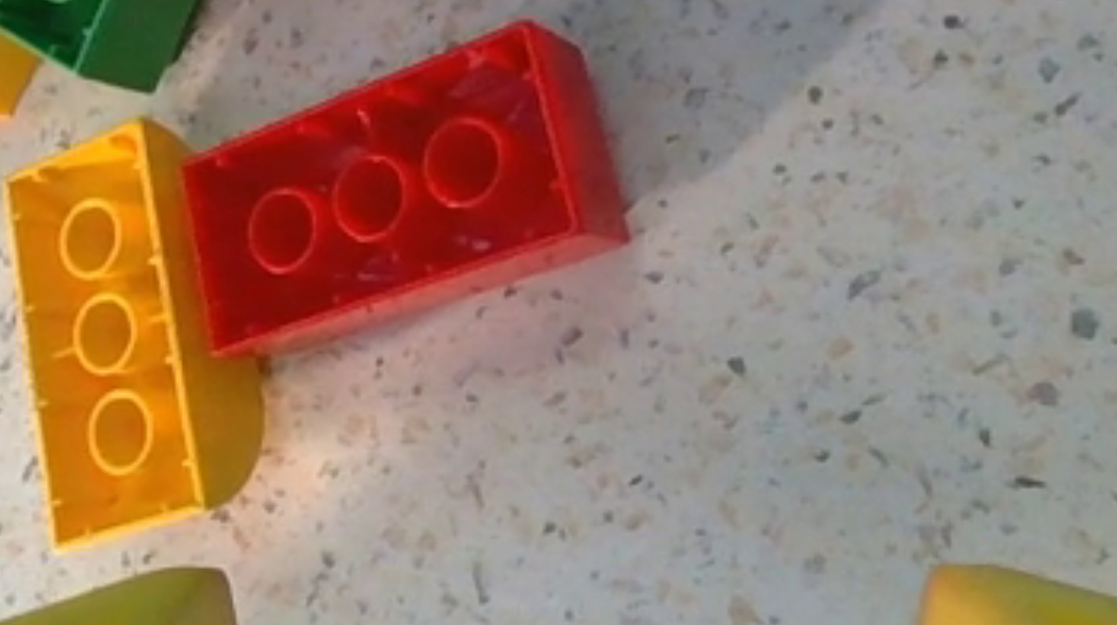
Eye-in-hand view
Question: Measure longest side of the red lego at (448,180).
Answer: approximately 66 mm

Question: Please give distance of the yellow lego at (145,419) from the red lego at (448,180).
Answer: approximately 66 mm

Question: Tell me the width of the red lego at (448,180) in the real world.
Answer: approximately 33 mm

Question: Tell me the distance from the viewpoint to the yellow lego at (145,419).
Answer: approximately 199 mm

